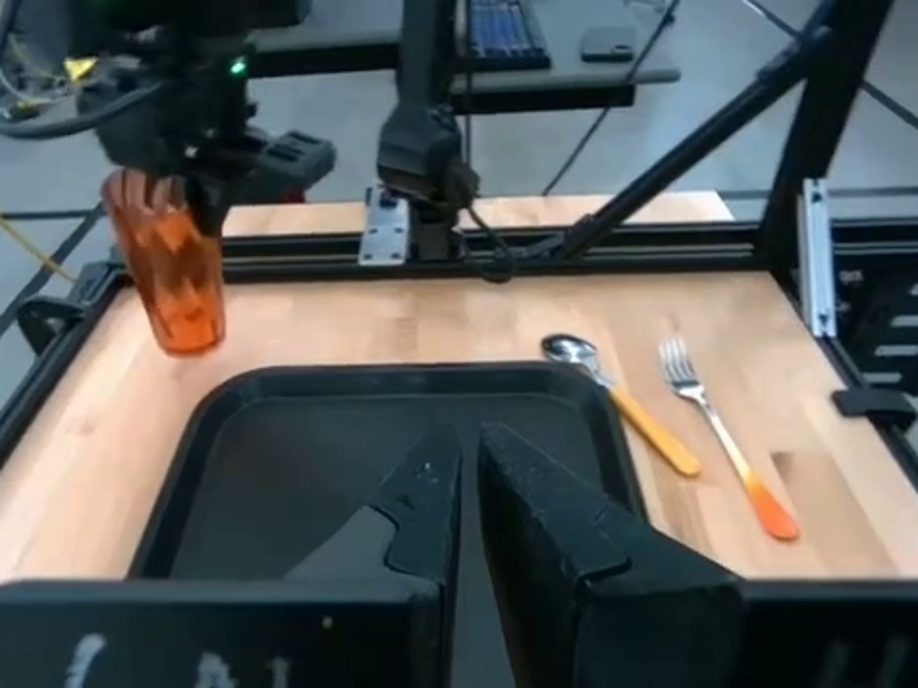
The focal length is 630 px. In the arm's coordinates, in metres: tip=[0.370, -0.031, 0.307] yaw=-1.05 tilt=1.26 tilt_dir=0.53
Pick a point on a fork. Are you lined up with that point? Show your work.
Fork: at (778, 521)
Spot straight below the gripper: below the picture
Offset right in the picture: about 0.233 m
Offset up in the picture: about 0.199 m
Picture right, in the arm's axes = (cos(yaw), sin(yaw)) = (cos(-1.05), sin(-1.05)) = (0.498, -0.867)
Picture up, in the arm's axes = (-sin(yaw), cos(yaw)) = (0.867, 0.498)
Move = offset right * picture right + offset up * picture up = 0.233 * (0.498, -0.867) + 0.199 * (0.867, 0.498) = (0.289, -0.103) m
Target = tip + move = (0.370, -0.031) + (0.289, -0.103) = (0.659, -0.134) m
Length of the move = sqrt(0.289^2 + (-0.103)^2) = 0.307 m
Lined up (within 0.02 m)? 0.307 >= 0.02, so no
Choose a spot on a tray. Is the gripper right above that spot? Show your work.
Tray: at (301, 432)
Spot straight below the gripper: below the picture
Offset right in the picture: about -0.119 m
Offset up in the picture: about 0.306 m
Picture right, in the arm's axes = (cos(yaw), sin(yaw)) = (cos(-1.05), sin(-1.05)) = (0.498, -0.867)
Picture up, in the arm's axes = (-sin(yaw), cos(yaw)) = (0.867, 0.498)
Move = offset right * picture right + offset up * picture up = -0.119 * (0.498, -0.867) + 0.306 * (0.867, 0.498) = (0.206, 0.256) m
Target = tip + move = (0.370, -0.031) + (0.206, 0.256) = (0.576, 0.225) m
Length of the move = sqrt(0.206^2 + 0.256^2) = 0.329 m
Lined up (within 0.02 m)? 0.329 >= 0.02, so no
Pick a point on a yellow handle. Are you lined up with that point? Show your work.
Yellow handle: at (658, 434)
Spot straight below the gripper: below the picture
Offset right in the picture: about 0.172 m
Offset up in the picture: about 0.280 m
Picture right, in the arm's axes = (cos(yaw), sin(yaw)) = (cos(-1.05), sin(-1.05)) = (0.498, -0.867)
Picture up, in the arm's axes = (-sin(yaw), cos(yaw)) = (0.867, 0.498)
Move = offset right * picture right + offset up * picture up = 0.172 * (0.498, -0.867) + 0.280 * (0.867, 0.498) = (0.328, -0.010) m
Target = tip + move = (0.370, -0.031) + (0.328, -0.010) = (0.698, -0.041) m
Length of the move = sqrt(0.328^2 + (-0.010)^2) = 0.328 m
Lined up (within 0.02 m)? 0.328 >= 0.02, so no
